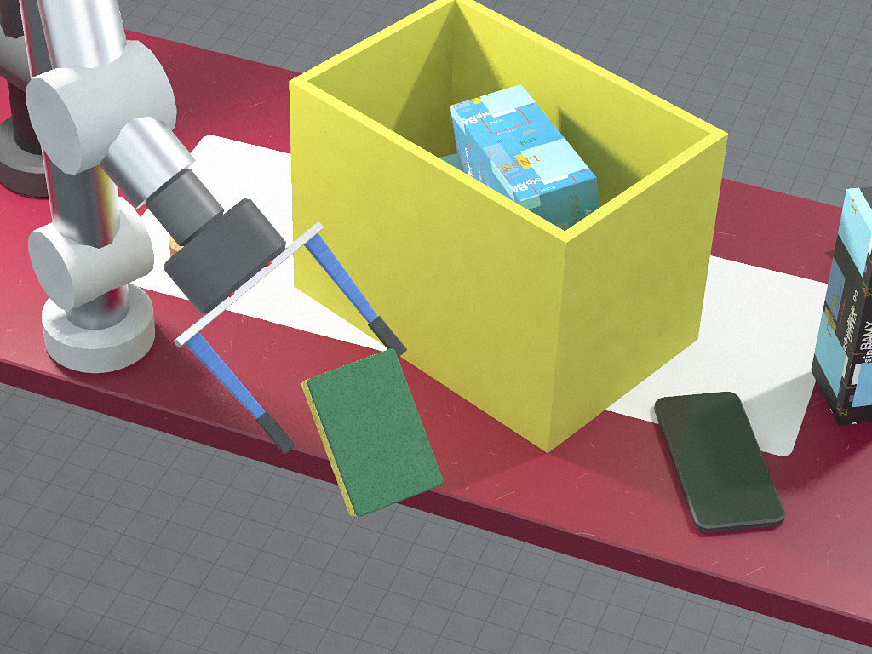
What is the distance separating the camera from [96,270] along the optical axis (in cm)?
168.6

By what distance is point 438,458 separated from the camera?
168.4 cm

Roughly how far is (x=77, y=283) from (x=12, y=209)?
10.63 inches

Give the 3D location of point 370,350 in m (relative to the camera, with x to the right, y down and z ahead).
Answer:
(-0.056, 0.020, 1.782)

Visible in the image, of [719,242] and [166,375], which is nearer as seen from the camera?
[166,375]

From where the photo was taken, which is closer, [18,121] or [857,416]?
[857,416]

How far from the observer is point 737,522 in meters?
1.628

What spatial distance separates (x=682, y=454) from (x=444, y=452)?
0.194 meters

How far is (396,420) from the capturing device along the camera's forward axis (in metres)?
1.459

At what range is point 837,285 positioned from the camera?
1.692 m

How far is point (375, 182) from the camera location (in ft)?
5.517

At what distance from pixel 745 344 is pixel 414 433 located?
44.8 centimetres

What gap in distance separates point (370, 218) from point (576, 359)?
21.2 centimetres

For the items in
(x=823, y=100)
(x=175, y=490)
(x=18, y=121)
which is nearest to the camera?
(x=18, y=121)

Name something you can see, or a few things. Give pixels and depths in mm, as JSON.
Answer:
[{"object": "sponge", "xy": [372, 433], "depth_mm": 1454}]

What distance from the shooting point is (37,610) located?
258.2 centimetres

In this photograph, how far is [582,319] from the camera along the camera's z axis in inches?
63.99

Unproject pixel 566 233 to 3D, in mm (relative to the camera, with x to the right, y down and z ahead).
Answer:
(98, -70, 1556)
